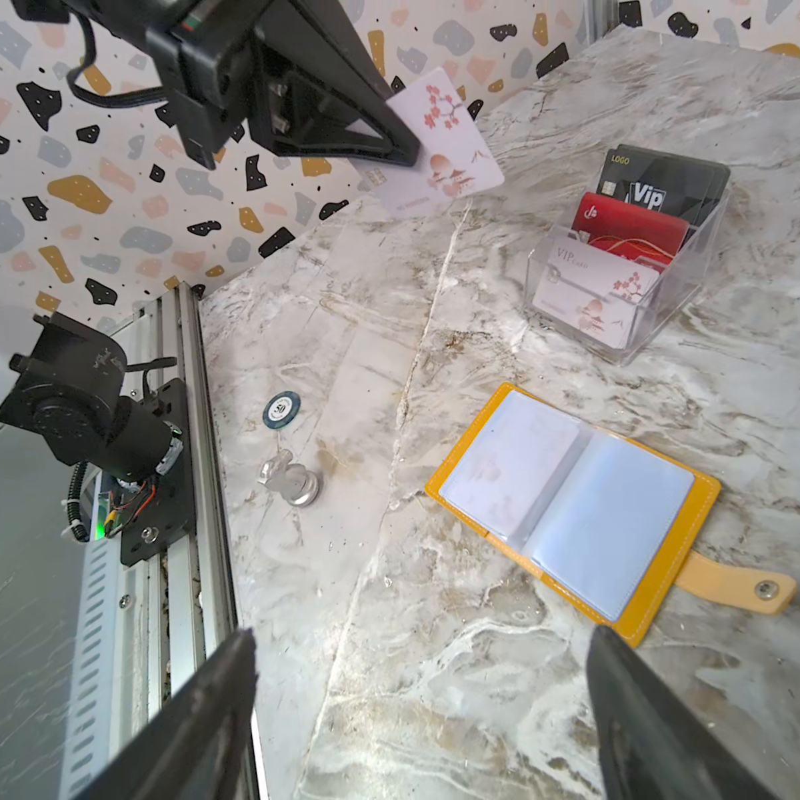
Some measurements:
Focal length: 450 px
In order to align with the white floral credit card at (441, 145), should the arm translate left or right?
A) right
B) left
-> A)
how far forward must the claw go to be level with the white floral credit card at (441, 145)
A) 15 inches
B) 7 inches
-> B)
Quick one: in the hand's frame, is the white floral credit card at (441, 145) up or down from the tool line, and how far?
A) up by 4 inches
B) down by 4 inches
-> A)
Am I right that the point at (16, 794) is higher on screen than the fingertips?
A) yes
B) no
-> B)
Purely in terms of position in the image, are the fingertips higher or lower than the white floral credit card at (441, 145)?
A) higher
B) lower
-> B)
